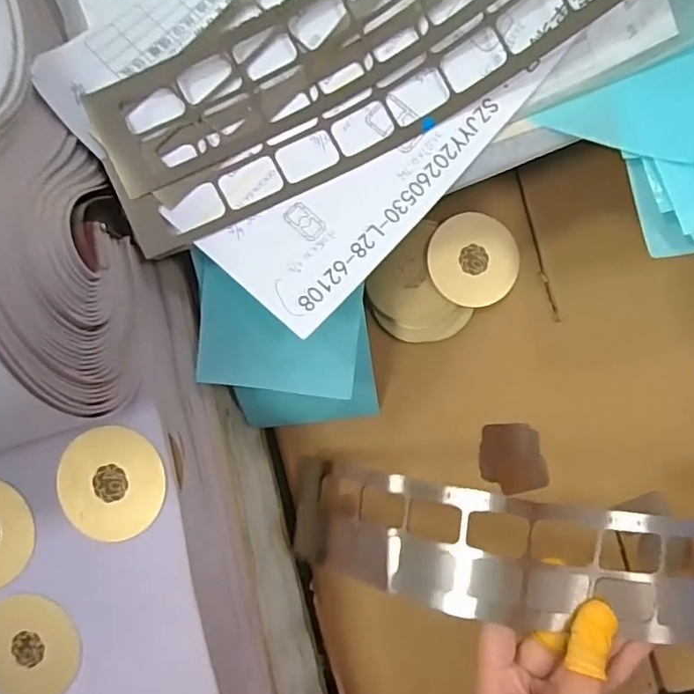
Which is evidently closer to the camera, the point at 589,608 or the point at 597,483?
the point at 589,608

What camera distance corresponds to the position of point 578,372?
0.35m

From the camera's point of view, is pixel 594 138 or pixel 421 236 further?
pixel 421 236

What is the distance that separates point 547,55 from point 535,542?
0.950ft

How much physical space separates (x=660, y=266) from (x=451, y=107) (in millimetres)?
167

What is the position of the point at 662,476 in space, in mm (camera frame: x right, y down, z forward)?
(204, 84, 337)

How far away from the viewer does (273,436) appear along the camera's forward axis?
39.3 cm

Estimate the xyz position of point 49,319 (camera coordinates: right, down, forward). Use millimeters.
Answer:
(-121, -11, 231)

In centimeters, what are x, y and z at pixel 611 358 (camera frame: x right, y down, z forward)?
(17.5, 0.7, 35.0)

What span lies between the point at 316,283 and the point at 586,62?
0.627 ft

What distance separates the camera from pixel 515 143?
30.3 centimetres

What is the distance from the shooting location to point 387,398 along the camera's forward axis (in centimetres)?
36.9

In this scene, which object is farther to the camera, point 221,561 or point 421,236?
point 421,236

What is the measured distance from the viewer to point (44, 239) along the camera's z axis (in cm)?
24.1

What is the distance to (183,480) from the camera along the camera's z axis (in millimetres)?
294

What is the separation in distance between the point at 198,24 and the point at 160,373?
0.672 ft

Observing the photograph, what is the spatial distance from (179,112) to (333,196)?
0.326ft

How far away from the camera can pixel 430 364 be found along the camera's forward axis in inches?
14.39

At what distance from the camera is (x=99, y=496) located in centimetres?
29.0

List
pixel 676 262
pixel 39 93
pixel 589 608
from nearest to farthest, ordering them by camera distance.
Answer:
1. pixel 589 608
2. pixel 39 93
3. pixel 676 262

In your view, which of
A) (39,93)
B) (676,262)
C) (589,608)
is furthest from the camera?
(676,262)

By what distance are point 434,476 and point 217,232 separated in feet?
0.67

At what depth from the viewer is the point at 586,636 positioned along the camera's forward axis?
266 mm
